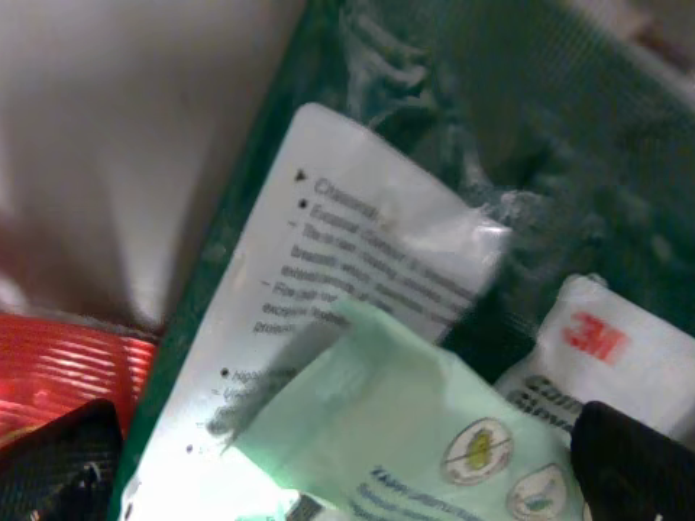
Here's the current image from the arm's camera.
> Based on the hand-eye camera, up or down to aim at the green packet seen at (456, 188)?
up
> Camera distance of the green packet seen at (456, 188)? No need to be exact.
9 centimetres
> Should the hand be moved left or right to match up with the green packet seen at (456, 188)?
right
